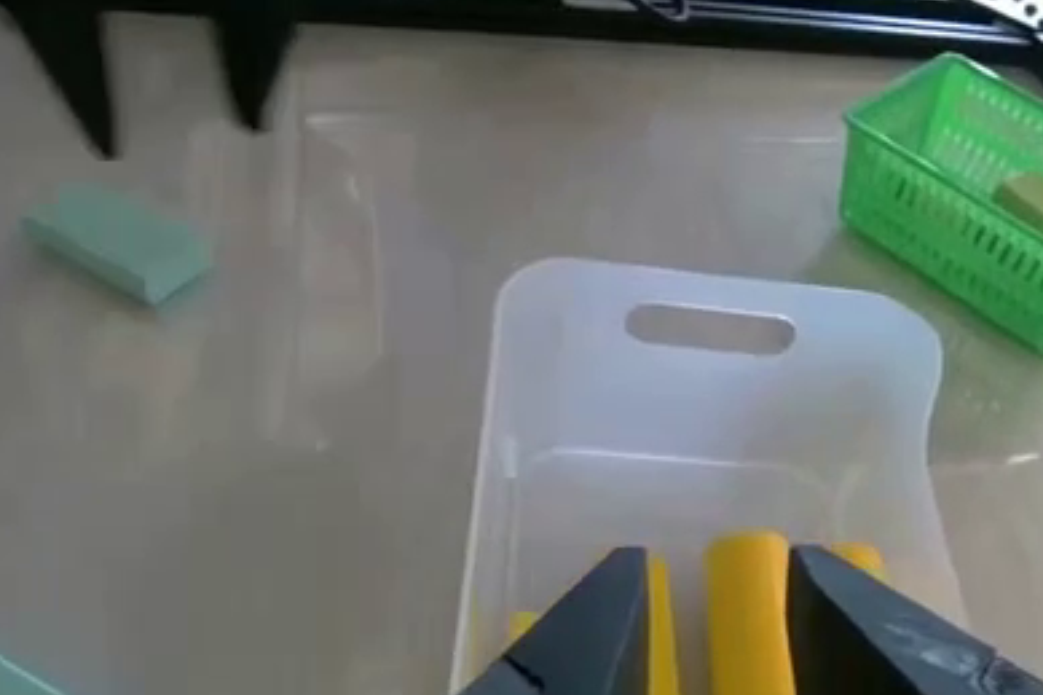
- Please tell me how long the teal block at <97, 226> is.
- 66 millimeters
